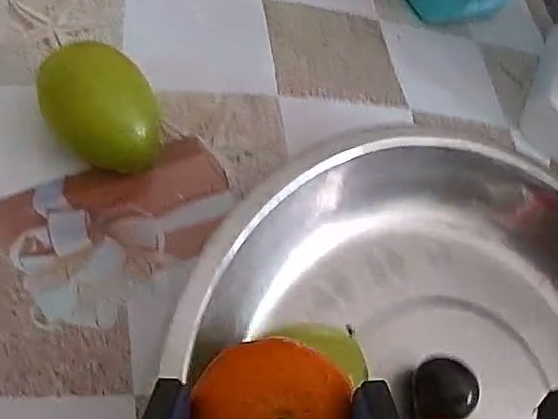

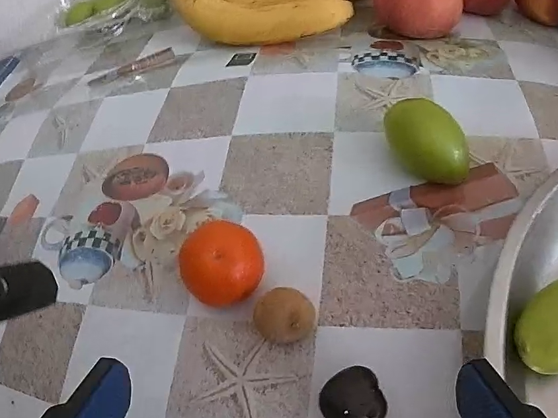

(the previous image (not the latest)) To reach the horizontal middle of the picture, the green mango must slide right.
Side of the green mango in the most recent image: right.
